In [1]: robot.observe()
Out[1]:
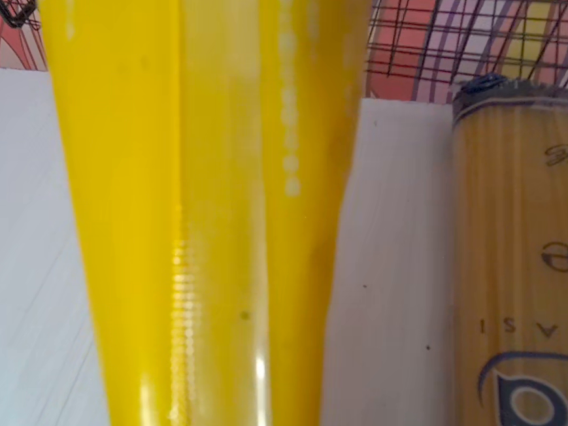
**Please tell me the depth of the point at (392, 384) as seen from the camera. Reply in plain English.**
15.3 cm from the camera.

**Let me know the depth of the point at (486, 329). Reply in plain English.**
About 13.9 cm from the camera.

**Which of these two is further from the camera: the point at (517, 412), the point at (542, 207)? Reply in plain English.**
The point at (542, 207), I'd say.

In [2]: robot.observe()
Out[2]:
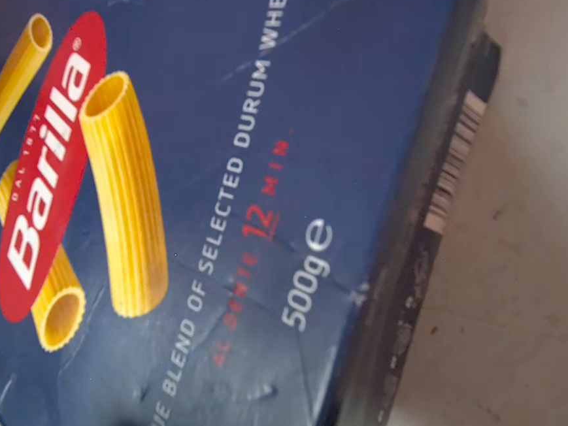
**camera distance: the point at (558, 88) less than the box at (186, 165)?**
No.

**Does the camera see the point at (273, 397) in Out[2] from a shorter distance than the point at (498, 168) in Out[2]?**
Yes.

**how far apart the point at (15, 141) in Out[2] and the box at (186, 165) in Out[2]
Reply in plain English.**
approx 7.1 cm

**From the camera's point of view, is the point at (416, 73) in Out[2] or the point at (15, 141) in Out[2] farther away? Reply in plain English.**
The point at (15, 141) in Out[2] is deeper.

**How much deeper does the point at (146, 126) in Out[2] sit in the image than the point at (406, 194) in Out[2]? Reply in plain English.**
About 2.4 cm.

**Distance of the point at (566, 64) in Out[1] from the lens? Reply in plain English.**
I'd estimate 39.2 cm.

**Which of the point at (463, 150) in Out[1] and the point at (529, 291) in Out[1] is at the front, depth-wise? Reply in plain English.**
the point at (529, 291) in Out[1]

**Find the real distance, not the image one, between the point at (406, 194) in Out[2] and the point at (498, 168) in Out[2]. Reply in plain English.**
My estimate is 7.3 cm.

